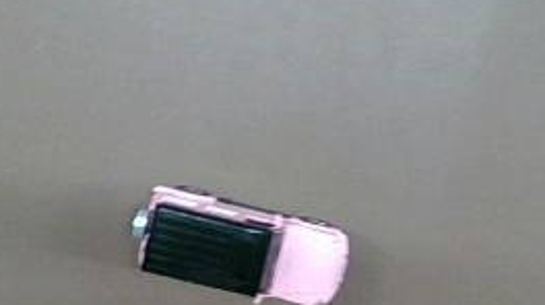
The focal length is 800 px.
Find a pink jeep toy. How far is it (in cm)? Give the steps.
Pixel: (201, 238)
Edge pixels: (132, 220), (344, 276)
Size in the image = √((344 − 132)² + (276 − 220)²) = 219 px
Actual size ≈ 13.4 cm
Distance from the camera = focal length × actual size / size in the image = 800 × 13.4 / 219 = 48.9 cm
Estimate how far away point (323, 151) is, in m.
0.508
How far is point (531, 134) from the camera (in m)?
0.506
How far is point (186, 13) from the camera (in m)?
0.494
